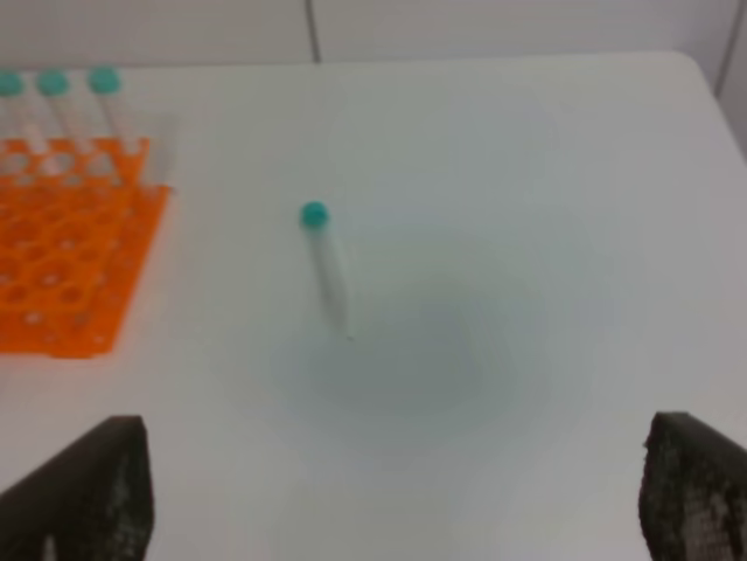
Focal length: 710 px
Q1. Vertically in the frame, which direction is the teal-green cap at 105,82 from the test tube rack at 78,228: down or up?
A1. up

Q2. Tell me: which way should the gripper move sideways to line up with the teal-green cap at 105,82, left or right?
A2. left

Q3. Quick one: left or right to line the gripper up with the test tube rack at 78,228?
A3. left

